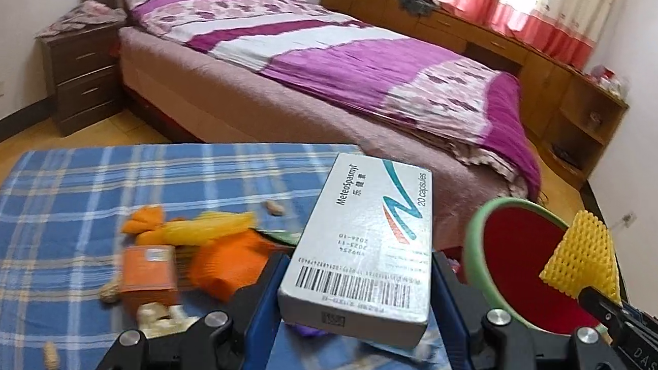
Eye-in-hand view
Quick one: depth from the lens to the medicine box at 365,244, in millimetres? 111 mm
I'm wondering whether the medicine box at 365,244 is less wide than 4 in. yes
